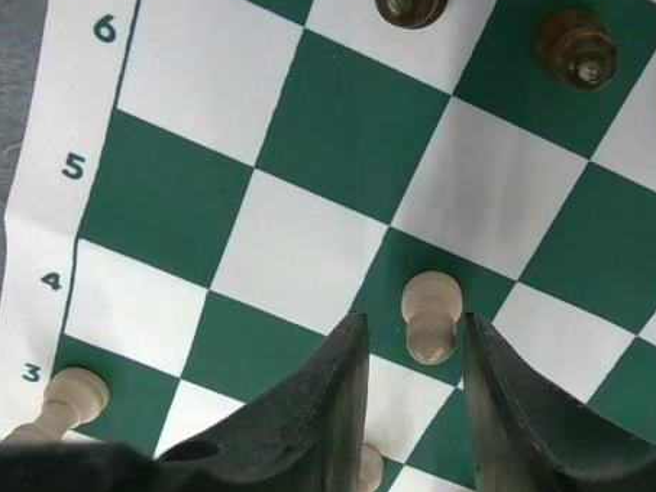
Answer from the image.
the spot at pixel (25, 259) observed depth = 7.3 inches
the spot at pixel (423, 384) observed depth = 7.1 inches
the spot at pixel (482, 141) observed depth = 5.8 inches
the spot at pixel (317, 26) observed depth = 5.7 inches
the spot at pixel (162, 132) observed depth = 6.4 inches
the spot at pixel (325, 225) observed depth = 6.5 inches
